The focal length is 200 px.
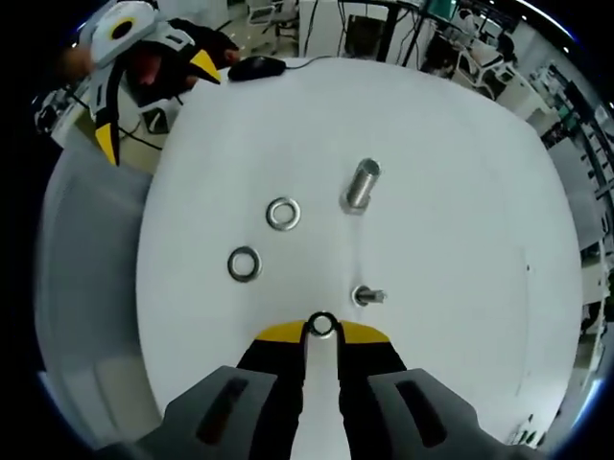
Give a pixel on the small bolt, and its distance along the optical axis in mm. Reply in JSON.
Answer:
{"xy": [367, 296], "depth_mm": 155}

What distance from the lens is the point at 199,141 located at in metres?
0.23

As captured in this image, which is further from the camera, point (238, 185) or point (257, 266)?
point (238, 185)

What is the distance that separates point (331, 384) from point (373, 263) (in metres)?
0.13

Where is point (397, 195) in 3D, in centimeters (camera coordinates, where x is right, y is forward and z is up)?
(9.4, 21.4, 4.4)

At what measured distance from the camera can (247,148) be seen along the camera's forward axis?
0.23 meters

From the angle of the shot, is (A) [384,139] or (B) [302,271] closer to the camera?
(B) [302,271]

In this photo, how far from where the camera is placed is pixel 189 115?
251 mm

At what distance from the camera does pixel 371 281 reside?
18.6cm

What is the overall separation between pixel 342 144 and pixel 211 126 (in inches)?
7.53

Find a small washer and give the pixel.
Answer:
[323, 327]

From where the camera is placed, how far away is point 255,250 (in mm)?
191

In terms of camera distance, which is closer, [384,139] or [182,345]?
[182,345]

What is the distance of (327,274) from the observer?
0.613ft

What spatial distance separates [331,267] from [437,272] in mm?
118

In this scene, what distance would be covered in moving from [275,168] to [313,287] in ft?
0.45

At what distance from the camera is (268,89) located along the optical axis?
265 mm

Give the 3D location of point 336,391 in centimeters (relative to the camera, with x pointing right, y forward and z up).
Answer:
(2.1, 15.2, -15.2)

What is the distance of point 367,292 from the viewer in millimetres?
159
